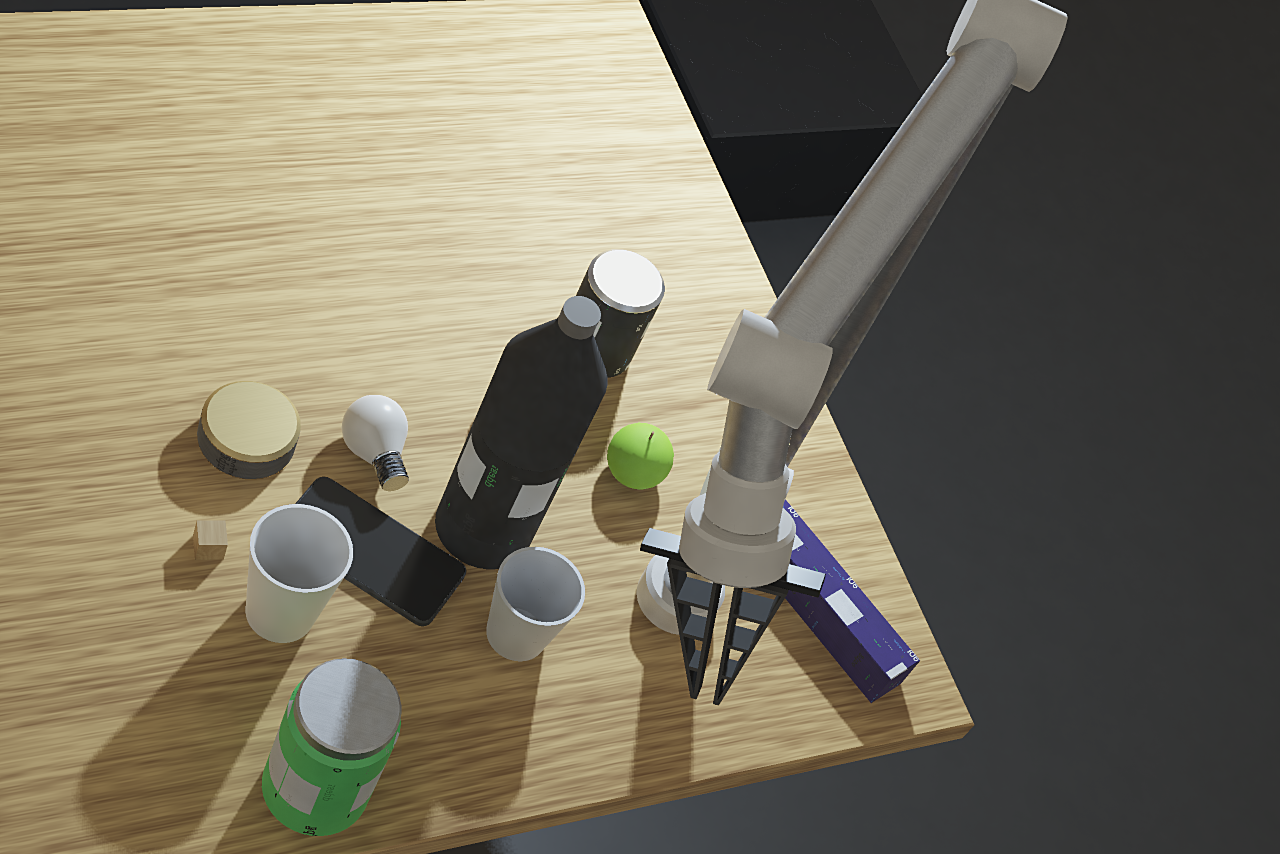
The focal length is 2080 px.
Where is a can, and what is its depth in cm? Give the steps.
Position in the image: (622, 303)
Edge pixels: (577, 293), (647, 328)
Apparent size = sqrt((647 - 577)^2 + (328 - 293)^2) = 78 px
True size ≈ 7.1 cm
Distance from the camera = focal length * true size / apparent size = 2080 * 7.1 / 78 = 189.3 cm
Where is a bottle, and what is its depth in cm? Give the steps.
Position in the image: (523, 437)
Edge pixels: (479, 407), (574, 453)
Apparent size = sqrt((574 - 479)^2 + (453 - 407)^2) = 106 px
True size ≈ 8.6 cm
Distance from the camera = focal length * true size / apparent size = 2080 * 8.6 / 106 = 168.8 cm
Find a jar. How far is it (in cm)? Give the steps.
Position in the image: (331, 747)
Edge pixels: (279, 727), (383, 766)
Apparent size = sqrt((383 - 279)^2 + (766 - 727)^2) = 111 px
True size ≈ 8.3 cm
Distance from the camera = focal length * true size / apparent size = 2080 * 8.3 / 111 = 155.5 cm
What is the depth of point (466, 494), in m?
1.75
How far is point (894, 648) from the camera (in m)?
1.84
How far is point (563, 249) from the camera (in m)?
2.06
